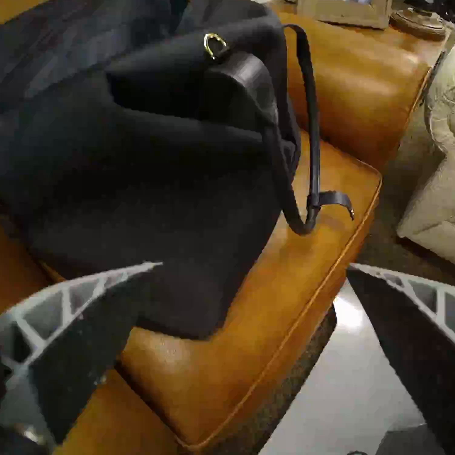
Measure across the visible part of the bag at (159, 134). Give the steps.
Physical span ≈ 33.6 cm
Edges: (50, 0), (258, 256)
Apparent span = √((258 - 50)² + (256 - 0)²) = 330 px
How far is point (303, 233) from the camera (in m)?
0.325
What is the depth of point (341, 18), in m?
0.841
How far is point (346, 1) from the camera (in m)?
0.828
